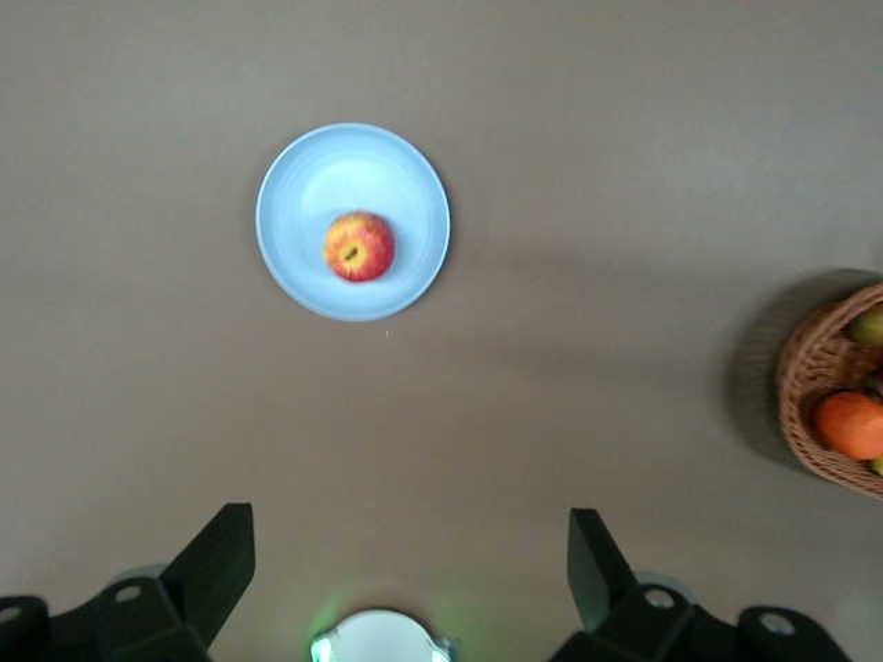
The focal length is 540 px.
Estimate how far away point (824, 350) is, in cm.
59.2
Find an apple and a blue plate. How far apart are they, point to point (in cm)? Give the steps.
Apple: at (360, 242), depth ≈ 51.7 cm
Blue plate: at (341, 168), depth ≈ 55.2 cm
Gap across the image ≈ 8.6 cm
Depth gap = 55.2 - 51.7 = 3.5 cm
Total distance = √(gap across the image² + depth gap²) = √(8.6² + 3.5²) = 9.3 cm
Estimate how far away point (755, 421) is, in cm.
65.0
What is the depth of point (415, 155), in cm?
53.5
